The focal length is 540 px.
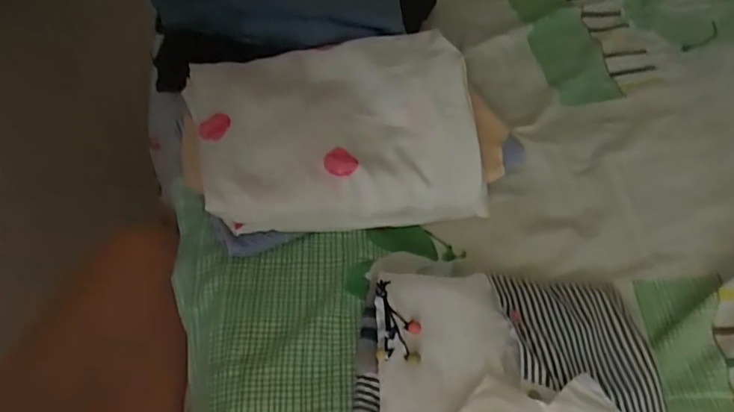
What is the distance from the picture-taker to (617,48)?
71.6 centimetres

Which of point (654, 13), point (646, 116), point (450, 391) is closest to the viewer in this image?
point (450, 391)

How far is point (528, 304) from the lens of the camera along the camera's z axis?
0.446 m

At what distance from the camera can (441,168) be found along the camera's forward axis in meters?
0.475

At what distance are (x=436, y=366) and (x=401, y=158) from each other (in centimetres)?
18.4

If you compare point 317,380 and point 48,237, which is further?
point 48,237

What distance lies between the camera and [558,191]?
55.3cm

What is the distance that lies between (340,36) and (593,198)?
308 mm

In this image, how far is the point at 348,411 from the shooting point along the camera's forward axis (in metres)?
0.396

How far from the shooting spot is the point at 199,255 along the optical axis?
47.2cm

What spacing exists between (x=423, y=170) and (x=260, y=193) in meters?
0.143

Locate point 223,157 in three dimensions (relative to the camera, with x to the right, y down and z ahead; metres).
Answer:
(-0.121, -0.041, 0.460)

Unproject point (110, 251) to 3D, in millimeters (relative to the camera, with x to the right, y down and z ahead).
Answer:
(-419, 75, 890)

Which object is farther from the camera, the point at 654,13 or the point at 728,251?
the point at 654,13

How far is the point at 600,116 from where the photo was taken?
62.3 cm

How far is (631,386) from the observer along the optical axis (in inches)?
16.19

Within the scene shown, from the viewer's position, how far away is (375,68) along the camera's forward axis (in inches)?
20.78

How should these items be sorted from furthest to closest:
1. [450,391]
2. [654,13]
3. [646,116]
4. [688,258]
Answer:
[654,13] → [646,116] → [688,258] → [450,391]

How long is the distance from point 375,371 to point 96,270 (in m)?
0.660

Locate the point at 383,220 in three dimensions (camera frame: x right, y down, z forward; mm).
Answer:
(14, 13, 487)

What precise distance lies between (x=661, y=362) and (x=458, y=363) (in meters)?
0.188

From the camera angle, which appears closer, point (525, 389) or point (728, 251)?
point (525, 389)

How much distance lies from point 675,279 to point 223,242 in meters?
0.416
